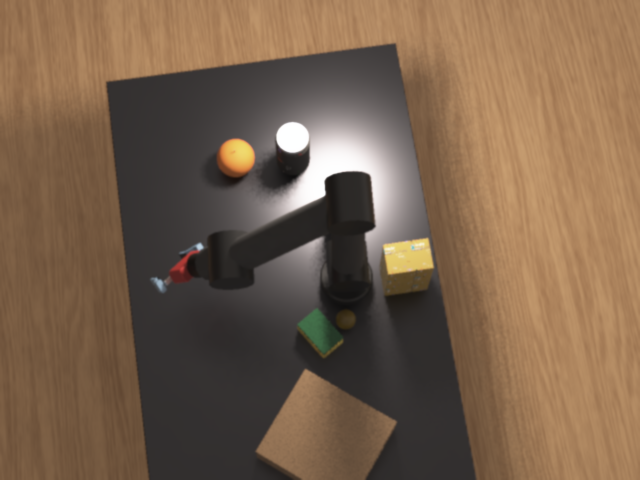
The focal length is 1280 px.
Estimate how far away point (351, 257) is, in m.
2.561
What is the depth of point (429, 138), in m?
3.631
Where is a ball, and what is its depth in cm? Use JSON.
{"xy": [345, 319], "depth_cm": 276.5}
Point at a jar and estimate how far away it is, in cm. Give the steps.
Position in the image: (292, 148)
Edge pixels: (276, 149), (309, 149)
Size in pixels = 309 − 276 = 33 px
Physical size ≈ 7.2 cm
Distance from the camera = focal length × physical size ÷ size in pixels = 1280 × 7.2 ÷ 33 = 279.3 cm
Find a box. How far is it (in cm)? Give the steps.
Position in the image: (324, 434)
Edge pixels: (279, 412), (372, 466)
Size in pixels = √((372 − 279)² + (466 − 412)²) = 108 px
Physical size ≈ 22.0 cm
Distance from the camera = focal length × physical size ÷ size in pixels = 1280 × 22.0 ÷ 108 = 260.7 cm
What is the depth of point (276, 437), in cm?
264.9
